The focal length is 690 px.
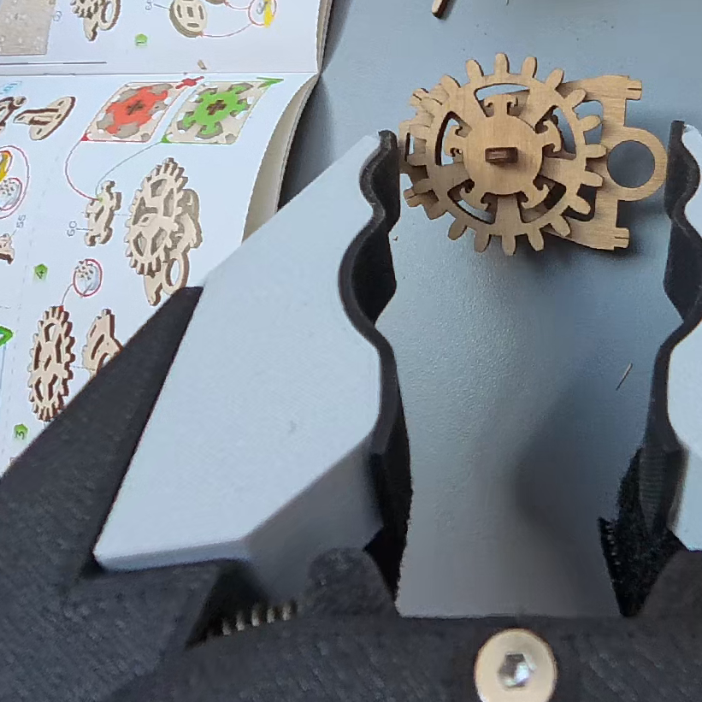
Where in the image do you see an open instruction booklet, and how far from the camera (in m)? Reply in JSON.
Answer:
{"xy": [142, 84], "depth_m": 0.222}

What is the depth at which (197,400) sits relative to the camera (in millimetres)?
86

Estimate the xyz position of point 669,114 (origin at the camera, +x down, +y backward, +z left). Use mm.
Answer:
(-54, -140, -73)

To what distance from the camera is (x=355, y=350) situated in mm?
87

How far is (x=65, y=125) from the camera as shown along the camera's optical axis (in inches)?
8.81

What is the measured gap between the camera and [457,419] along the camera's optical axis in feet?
0.54

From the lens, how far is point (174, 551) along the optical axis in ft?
0.24

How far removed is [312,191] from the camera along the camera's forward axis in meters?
0.11

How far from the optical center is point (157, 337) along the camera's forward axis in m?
0.10

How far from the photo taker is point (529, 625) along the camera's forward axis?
0.189ft

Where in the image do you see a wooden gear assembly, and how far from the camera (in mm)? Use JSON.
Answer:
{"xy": [516, 160], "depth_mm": 134}
